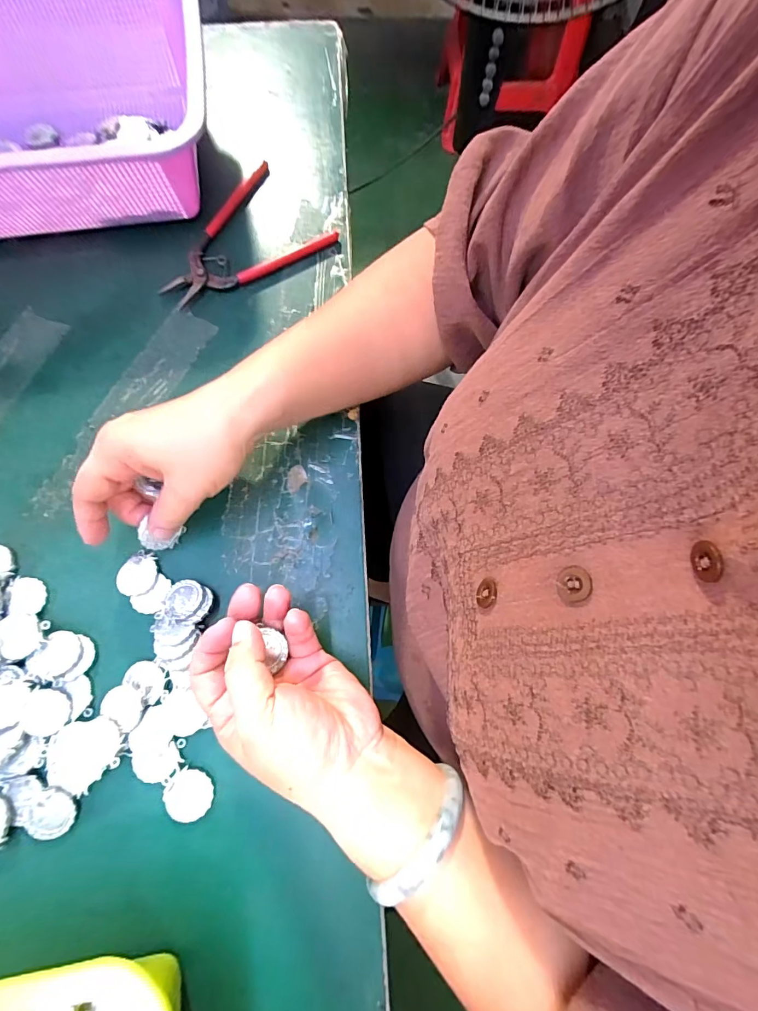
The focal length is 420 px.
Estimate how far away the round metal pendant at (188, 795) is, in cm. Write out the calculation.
Edges: (185, 766), (185, 824)
True size across the view ≈ 3.5 cm
Size in the image = 824 − 766 = 58 px
Distance = focal length × true size ÷ size in the image = 420 × 3.5 ÷ 58 = 25.3 cm
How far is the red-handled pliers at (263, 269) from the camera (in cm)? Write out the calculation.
Edges: (268, 176), (159, 291)
True size across the view ≈ 13.7 cm
Size in the image = √((268 − 159)² + (291 − 176)²) = 158 px
Distance = focal length × true size ÷ size in the image = 420 × 13.7 ÷ 158 = 36.4 cm
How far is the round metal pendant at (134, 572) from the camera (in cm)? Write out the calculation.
Edges: (140, 551), (140, 595)
True size across the view ≈ 3.0 cm
Size in the image = 595 − 551 = 44 px
Distance = focal length × true size ÷ size in the image = 420 × 3.0 ÷ 44 = 28.6 cm
